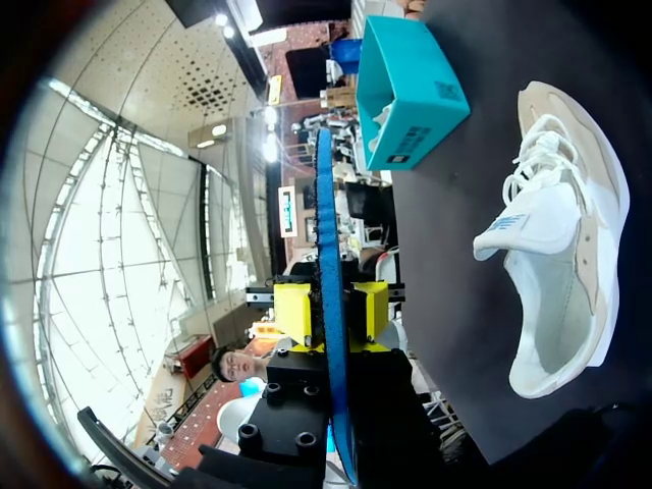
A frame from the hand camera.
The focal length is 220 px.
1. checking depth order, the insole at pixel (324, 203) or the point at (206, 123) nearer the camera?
the insole at pixel (324, 203)
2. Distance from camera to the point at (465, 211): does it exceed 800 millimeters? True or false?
false
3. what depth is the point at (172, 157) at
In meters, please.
4.172 meters
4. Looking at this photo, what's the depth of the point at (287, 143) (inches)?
233.9 inches
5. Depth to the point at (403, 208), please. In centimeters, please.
74.6 centimeters
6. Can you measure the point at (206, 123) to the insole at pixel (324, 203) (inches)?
287.6 inches
